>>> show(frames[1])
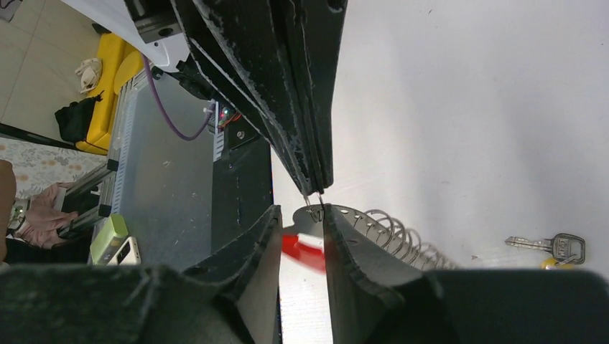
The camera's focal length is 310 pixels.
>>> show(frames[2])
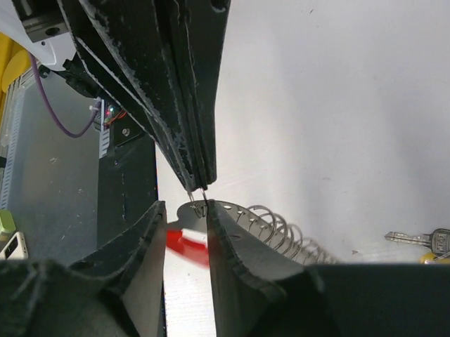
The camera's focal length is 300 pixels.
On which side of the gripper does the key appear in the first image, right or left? Right
